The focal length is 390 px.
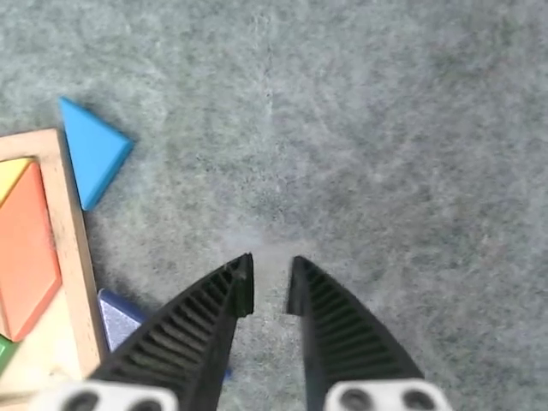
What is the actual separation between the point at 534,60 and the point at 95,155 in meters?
0.20

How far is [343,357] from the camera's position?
0.283ft

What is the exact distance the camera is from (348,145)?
17.4cm

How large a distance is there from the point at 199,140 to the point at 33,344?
0.12 metres

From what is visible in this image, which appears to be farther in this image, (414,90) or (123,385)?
(414,90)

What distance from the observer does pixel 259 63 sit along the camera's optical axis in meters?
0.17

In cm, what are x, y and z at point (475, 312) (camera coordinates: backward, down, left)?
(-17.6, 5.0, -9.3)

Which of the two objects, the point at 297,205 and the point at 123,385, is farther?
the point at 297,205

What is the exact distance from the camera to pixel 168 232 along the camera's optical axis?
6.90 inches

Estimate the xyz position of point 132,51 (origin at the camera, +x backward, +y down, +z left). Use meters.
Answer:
(-0.171, -0.066, 0.060)

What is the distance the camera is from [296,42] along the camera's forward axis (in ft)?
0.56

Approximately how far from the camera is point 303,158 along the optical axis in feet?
0.57

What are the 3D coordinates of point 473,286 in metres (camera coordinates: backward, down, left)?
(-0.176, 0.038, -0.091)

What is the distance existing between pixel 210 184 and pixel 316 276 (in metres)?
0.08

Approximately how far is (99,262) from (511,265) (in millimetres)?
185

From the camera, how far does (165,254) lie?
0.577ft

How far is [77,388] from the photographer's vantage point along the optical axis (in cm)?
7.3

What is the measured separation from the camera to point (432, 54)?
17.3 centimetres

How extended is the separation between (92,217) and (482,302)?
0.588 ft

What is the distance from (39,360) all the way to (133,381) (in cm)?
12.6
